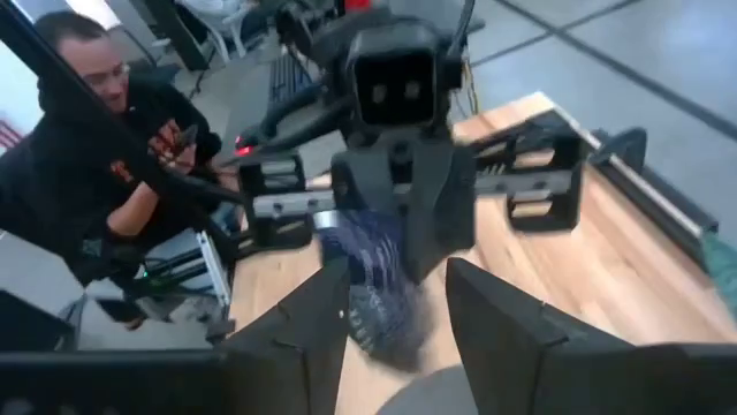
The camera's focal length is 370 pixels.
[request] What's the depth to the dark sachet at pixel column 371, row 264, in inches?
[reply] 5 inches
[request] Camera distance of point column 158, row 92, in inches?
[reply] 40 inches
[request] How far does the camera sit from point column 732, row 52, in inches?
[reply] 75 inches
